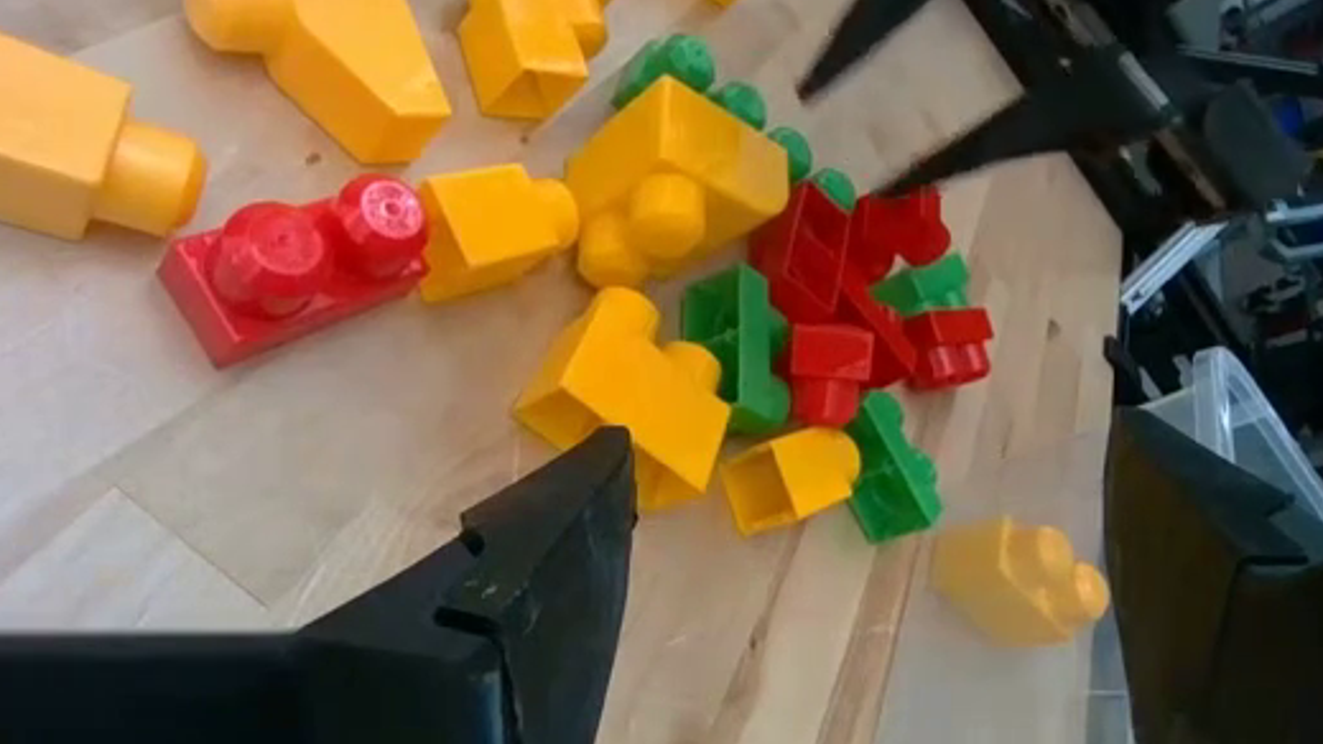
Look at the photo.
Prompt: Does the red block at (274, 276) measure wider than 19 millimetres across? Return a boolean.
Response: True

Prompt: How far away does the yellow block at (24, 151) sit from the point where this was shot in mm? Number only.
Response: 185

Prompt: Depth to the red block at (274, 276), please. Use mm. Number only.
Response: 211

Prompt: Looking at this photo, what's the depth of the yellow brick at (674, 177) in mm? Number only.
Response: 298

